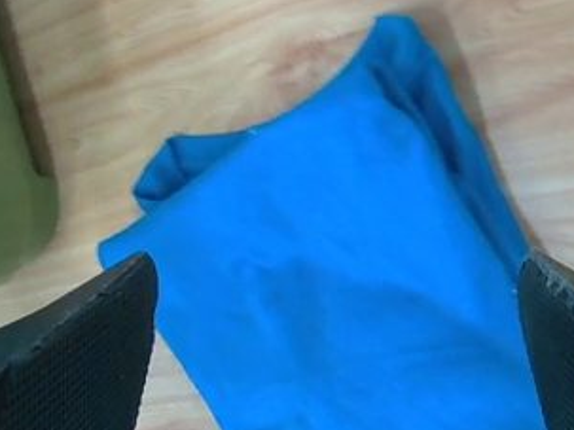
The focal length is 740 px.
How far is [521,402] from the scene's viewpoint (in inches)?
12.08

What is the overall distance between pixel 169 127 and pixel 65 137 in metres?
0.08

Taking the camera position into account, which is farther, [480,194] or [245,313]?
[245,313]

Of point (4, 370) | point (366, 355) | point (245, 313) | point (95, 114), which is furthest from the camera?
point (95, 114)

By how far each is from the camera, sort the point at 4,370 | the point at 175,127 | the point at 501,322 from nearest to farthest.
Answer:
the point at 4,370
the point at 501,322
the point at 175,127

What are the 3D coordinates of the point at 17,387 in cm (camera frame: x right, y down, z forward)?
(-3.1, 2.0, 9.0)

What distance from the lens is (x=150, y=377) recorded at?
0.47 m

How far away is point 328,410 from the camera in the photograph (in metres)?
0.34

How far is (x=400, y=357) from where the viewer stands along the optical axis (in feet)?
1.08

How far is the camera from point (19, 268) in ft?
1.58

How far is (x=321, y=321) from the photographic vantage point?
35.3 centimetres

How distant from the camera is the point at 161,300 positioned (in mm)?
403

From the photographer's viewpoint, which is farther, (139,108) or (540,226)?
(139,108)

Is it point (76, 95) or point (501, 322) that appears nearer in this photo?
point (501, 322)

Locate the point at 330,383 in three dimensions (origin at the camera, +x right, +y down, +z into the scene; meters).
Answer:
(0.021, 0.078, 0.346)

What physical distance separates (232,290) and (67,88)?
17.5 centimetres

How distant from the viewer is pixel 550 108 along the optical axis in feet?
1.01

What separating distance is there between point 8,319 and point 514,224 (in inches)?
14.55

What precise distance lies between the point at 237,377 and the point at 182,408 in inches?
3.45

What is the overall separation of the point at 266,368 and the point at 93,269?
0.16m

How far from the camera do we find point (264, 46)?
0.38 m

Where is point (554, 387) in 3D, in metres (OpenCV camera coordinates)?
(0.047, 0.030, 0.126)

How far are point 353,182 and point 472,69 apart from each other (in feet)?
0.24
